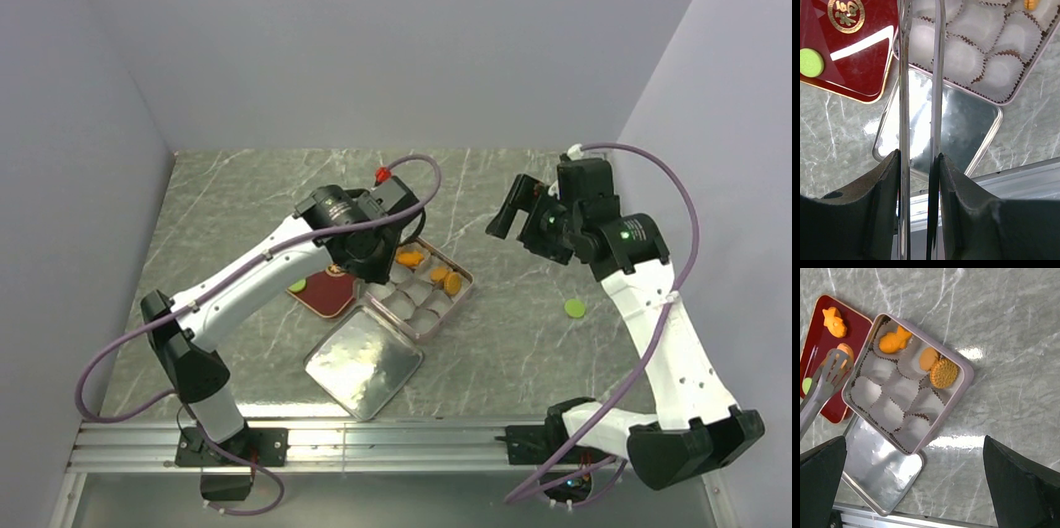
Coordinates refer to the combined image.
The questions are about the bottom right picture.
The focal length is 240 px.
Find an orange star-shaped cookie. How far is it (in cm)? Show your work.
Position in the image: (835, 321)
Opposite edges: (827, 309), (840, 337)
Size in pixels = √((840 - 827)² + (337 - 309)²) = 31 px
Real size ≈ 6.1 cm
Depth = focal length · real size / size in pixels = 240 · 6.1 / 31 = 47.2 cm
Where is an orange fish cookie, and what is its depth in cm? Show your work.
Position in the image: (894, 340)
Opposite edges: (889, 332), (901, 349)
Size in pixels = √((901 - 889)² + (349 - 332)²) = 21 px
Real size ≈ 3.6 cm
Depth = focal length · real size / size in pixels = 240 · 3.6 / 21 = 41.1 cm
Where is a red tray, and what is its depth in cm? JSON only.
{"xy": [819, 310], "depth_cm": 49.4}
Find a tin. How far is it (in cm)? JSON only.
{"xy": [966, 380], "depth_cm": 35.9}
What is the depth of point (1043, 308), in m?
0.334
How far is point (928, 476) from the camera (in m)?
0.464
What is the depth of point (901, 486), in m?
0.495
